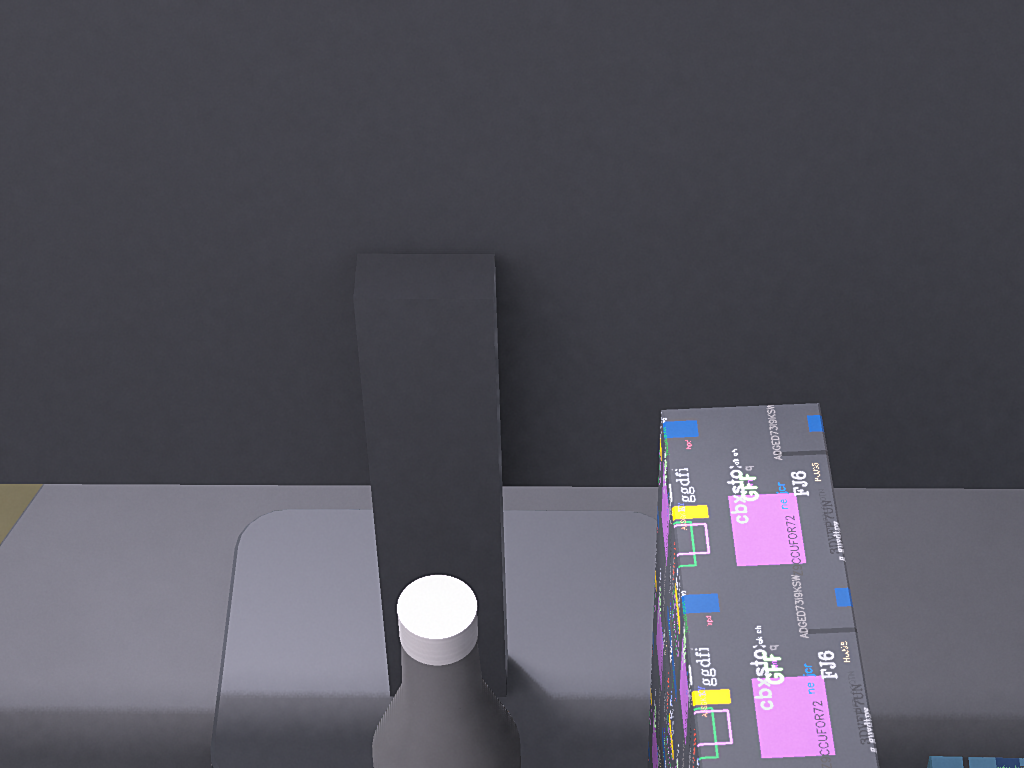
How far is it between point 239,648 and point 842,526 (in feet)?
1.01

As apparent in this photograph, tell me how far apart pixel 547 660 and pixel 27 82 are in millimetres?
407

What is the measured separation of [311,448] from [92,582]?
8.16 inches

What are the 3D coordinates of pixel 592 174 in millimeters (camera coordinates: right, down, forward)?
(31, -81, 981)

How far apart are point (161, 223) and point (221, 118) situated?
6.3 centimetres

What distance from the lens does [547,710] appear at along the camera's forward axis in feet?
3.91

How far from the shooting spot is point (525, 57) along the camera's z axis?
0.94 metres

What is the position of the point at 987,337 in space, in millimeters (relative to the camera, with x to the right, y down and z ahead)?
(196, -19, 1045)

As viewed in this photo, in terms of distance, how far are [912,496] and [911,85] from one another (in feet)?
1.26

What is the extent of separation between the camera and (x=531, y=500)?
4.230ft

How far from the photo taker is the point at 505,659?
1.18m

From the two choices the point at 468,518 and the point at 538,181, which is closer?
the point at 538,181

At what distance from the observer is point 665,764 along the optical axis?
978 mm

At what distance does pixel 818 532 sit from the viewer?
87.9 centimetres

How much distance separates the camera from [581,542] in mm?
1258

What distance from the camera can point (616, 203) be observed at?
3.257 ft

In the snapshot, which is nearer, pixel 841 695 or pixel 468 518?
pixel 841 695

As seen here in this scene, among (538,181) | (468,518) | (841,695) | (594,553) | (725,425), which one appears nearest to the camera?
(841,695)

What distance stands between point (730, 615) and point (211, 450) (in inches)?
12.95

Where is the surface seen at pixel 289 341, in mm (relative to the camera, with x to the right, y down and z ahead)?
(-93, -18, 1056)

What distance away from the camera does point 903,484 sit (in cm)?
111.5

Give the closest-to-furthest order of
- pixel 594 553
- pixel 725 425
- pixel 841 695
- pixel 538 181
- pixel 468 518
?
1. pixel 841 695
2. pixel 725 425
3. pixel 538 181
4. pixel 468 518
5. pixel 594 553
